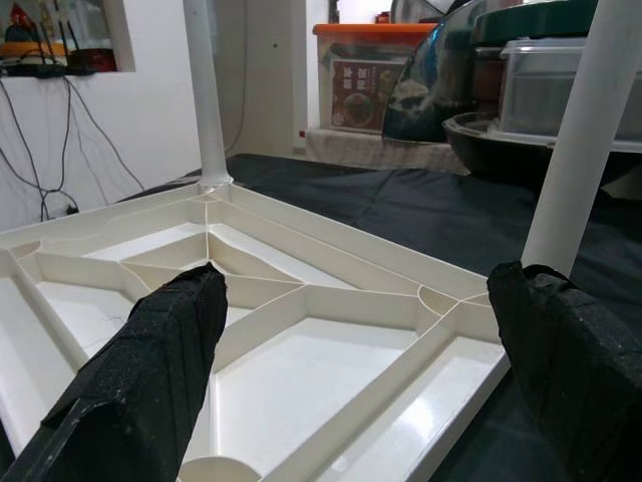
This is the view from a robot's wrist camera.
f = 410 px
From this vantage point, how far off is point (171, 301)?
A: 0.078 metres
B: 0.233 metres
C: 0.045 metres
D: 0.135 metres
A
Using depth, how far is point (459, 351) from point (620, 24)?
A: 0.430 metres
B: 0.249 metres
C: 0.742 metres
D: 1.281 metres
B
How far away does point (532, 133) sit from the point where this was shot?
A: 4.388 metres
B: 0.694 metres
C: 2.373 metres
D: 1.283 metres
B
